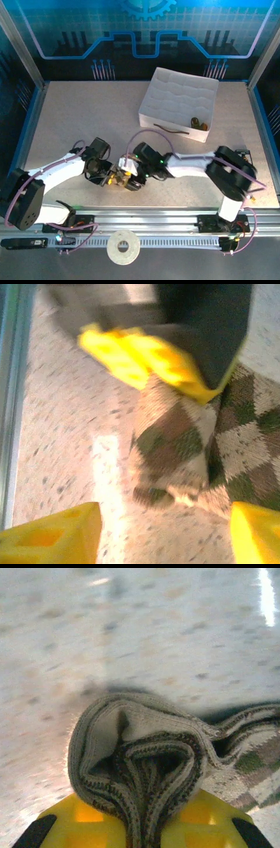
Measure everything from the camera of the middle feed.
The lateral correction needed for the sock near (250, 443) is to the right.
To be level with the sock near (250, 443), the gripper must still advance 3.7 centimetres.
